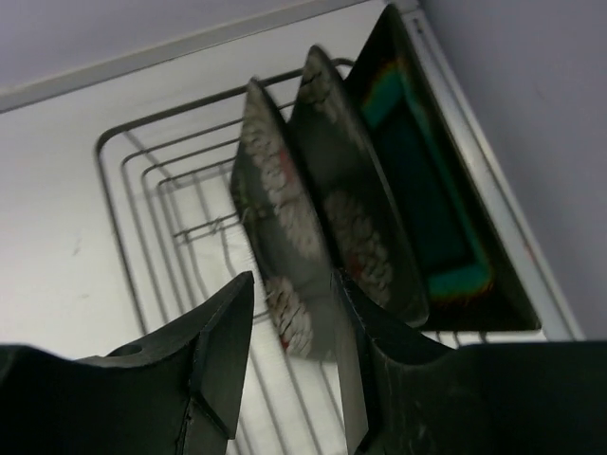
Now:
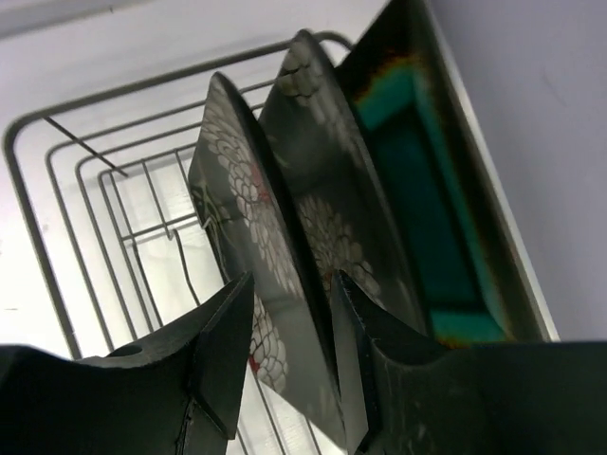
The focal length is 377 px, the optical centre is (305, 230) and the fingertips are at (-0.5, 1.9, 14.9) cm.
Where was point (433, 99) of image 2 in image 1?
[418, 94]
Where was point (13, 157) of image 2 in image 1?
[100, 163]
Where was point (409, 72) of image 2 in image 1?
[397, 73]
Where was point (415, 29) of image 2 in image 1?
[397, 37]
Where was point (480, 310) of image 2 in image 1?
[471, 262]
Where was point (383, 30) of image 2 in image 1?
[375, 43]
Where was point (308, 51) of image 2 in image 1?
[319, 62]
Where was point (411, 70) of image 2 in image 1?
[398, 72]
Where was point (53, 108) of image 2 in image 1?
[131, 123]
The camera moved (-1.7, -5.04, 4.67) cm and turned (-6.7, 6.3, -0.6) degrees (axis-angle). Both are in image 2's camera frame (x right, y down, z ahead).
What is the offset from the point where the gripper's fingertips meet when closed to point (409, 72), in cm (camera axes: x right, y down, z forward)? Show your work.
Match in image 1: (397, 73)
Lens distortion: small
Corrected for the turn = (397, 73) rotated by (6.7, -6.3, 0.6) degrees = (360, 23)
Shift in x = 360 - 409 = -49 px
Pixels from centre = 360 - 305 = 55 px
Depth = (focal length × move right - pixels from centre × move ahead) / shift = (377 × (-1.7) - 55 × 4.67) / (-49) = (-640.9 - 256.85) / (-49) = -897.75 / (-49) = 18.3 cm
Right of the camera = (x - centre x) × depth / focal length = (409 - 305) × 18.3 / 377 = 5.0 cm
Down from the camera = (y - centre y) × depth / focal length = (72 - 230) × 18.3 / 377 = -7.7 cm
From the fingertips = (right, down, depth) - fingertips = (5.0, -7.7, 18.3) - (-0.5, 1.9, 14.9) = (5.5, -9.6, 3.4) cm
Between the fingers? no
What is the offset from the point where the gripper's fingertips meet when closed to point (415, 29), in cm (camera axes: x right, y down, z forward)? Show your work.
Match in image 1: (397, 37)
Lens distortion: small
Corrected for the turn = (397, 37) rotated by (6.7, -6.3, 0.6) degrees = (361, -17)
Shift in x = 361 - 415 = -54 px
Pixels from centre = 361 - 305 = 56 px
Depth = (focal length × move right - pixels from centre × move ahead) / shift = (377 × (-1.7) - 56 × 4.67) / (-54) = (-640.9 - 261.52) / (-54) = -902.42 / (-54) = 16.7 cm
Right of the camera ≈ 5.0 cm
Down from the camera ≈ -9.0 cm
From the fingertips = (right, down, depth) - fingertips = (5.0, -9.0, 16.7) - (-0.5, 1.9, 14.9) = (5.5, -10.9, 1.8) cm
Between the fingers? no
